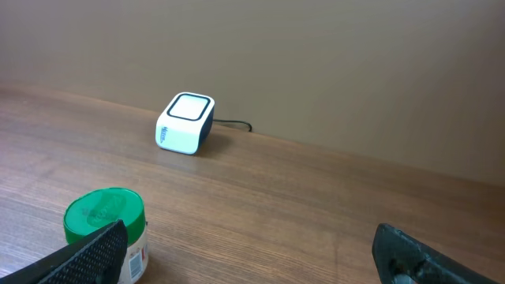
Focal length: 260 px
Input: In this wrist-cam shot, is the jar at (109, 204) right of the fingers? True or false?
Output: false
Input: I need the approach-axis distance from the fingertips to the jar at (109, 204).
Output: 4.7 in
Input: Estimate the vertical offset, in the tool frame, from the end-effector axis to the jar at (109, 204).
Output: down 3.2 in
